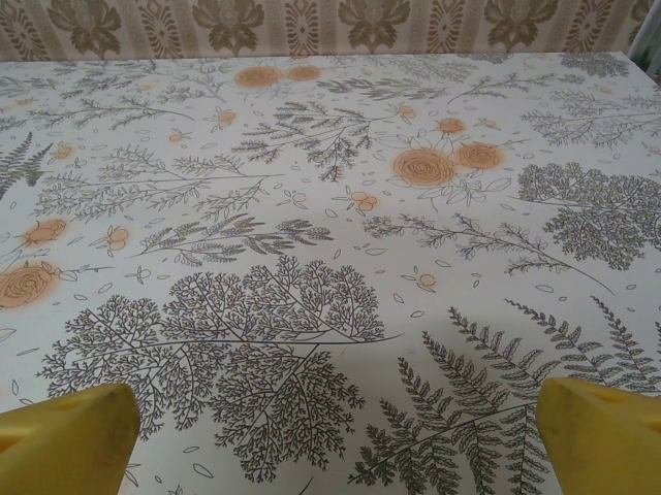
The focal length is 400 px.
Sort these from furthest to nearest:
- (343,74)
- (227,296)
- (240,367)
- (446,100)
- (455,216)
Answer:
(343,74), (446,100), (455,216), (227,296), (240,367)

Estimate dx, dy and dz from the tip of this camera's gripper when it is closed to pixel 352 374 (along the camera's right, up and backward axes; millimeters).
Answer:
(7, -20, -83)

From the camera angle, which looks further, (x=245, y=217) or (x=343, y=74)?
(x=343, y=74)

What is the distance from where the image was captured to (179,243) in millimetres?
228

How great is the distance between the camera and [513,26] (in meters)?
0.40

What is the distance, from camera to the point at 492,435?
6.23 inches

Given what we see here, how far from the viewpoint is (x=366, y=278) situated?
21.0cm

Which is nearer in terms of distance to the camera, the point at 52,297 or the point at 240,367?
the point at 240,367

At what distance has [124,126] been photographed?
1.011 feet

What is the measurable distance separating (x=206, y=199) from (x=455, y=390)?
179mm

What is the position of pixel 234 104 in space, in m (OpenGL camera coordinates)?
(-0.080, 0.115, -0.325)

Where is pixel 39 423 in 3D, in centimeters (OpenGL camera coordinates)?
(-5.4, -3.2, -7.3)

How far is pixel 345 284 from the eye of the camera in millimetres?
208

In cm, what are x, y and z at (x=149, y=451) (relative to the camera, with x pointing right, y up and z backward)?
(-7.2, -8.0, -15.7)

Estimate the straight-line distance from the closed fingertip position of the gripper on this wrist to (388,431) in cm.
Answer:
8.0

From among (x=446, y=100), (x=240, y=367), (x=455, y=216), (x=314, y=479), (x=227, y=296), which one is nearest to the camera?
(x=314, y=479)

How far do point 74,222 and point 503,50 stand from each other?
42.3cm

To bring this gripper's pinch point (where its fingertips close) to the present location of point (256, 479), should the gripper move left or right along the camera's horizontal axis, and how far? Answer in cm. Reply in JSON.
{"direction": "left", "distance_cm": 3.0}

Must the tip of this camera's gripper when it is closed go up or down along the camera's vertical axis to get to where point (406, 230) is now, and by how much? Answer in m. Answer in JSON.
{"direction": "up", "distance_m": 0.045}

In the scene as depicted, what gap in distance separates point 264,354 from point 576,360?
0.14 meters

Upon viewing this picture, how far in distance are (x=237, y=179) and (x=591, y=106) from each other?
282 millimetres

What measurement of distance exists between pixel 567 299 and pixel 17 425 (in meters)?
0.22

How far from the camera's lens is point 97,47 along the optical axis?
41.4cm

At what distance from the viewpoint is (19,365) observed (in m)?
0.18

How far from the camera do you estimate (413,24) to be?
1.310 ft

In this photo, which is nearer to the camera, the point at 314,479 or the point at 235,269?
the point at 314,479

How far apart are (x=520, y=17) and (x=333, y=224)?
1.062ft
